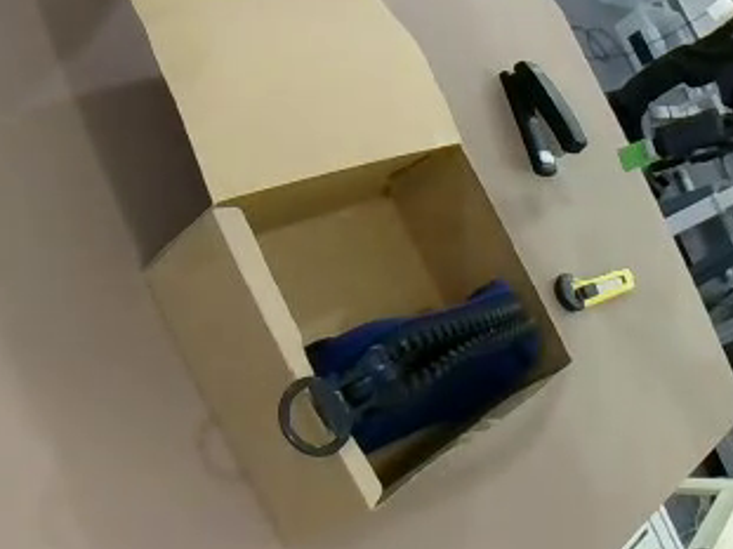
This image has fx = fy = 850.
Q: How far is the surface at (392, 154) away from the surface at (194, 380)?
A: 7.7 inches
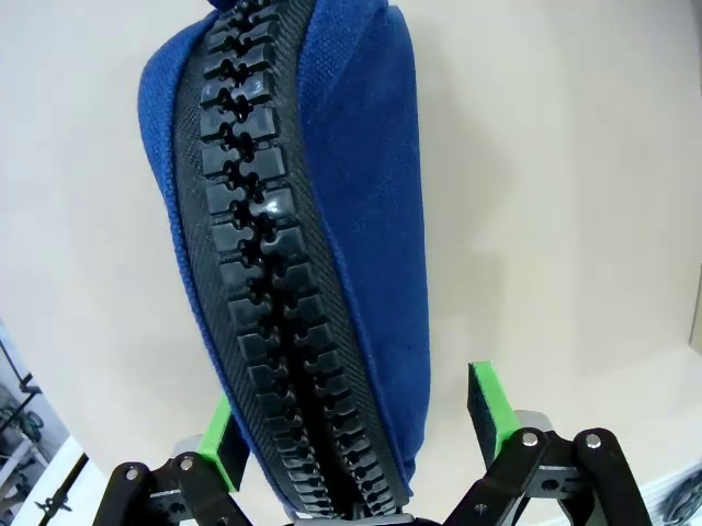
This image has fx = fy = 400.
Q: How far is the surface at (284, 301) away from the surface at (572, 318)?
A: 7.3 inches
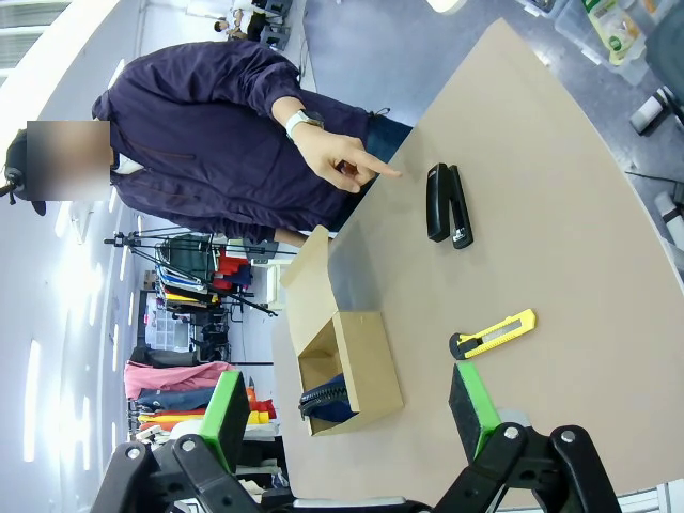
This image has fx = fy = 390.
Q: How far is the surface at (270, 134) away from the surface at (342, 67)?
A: 107.1 inches
